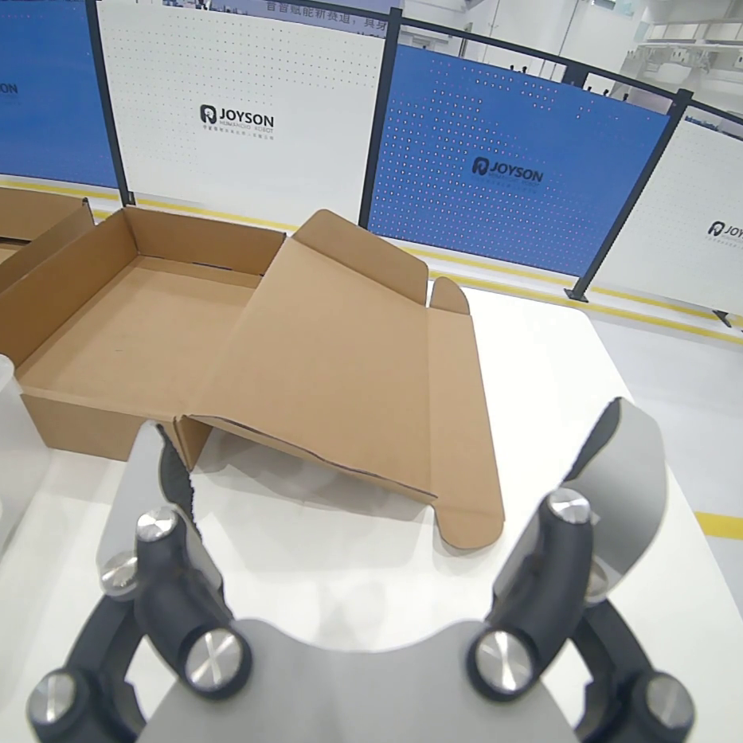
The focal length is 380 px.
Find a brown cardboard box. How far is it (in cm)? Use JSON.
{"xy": [309, 346], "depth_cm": 36.0}
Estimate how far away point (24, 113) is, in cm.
201.6
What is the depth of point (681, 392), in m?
1.811
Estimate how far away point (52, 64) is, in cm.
184.4
